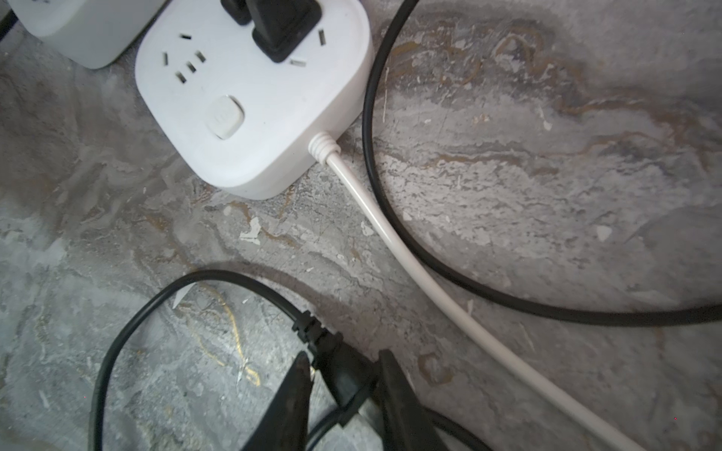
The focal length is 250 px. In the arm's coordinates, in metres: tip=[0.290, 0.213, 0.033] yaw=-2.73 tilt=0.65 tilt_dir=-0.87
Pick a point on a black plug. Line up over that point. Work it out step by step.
Black plug: at (344, 367)
Spot straight below the gripper: (348, 366)
Error right in the picture ≈ -0.001 m
Error up in the picture ≈ 0.001 m
Picture right, in the arm's axes = (cos(yaw), sin(yaw)) = (cos(-2.73), sin(-2.73)) = (-0.916, -0.400)
Picture up, in the arm's axes = (-sin(yaw), cos(yaw)) = (0.400, -0.916)
Move = error right · picture right + error up · picture up = -0.001 · (-0.916, -0.400) + 0.001 · (0.400, -0.916) = (0.001, -0.001) m
New position = tip + move = (0.290, 0.213) + (0.001, -0.001) = (0.291, 0.212) m
Distance to move = √(0.001² + (-0.001)²) = 0.001 m
Lined up to begin with (within 0.02 m)? 0.001 < 0.02, so yes
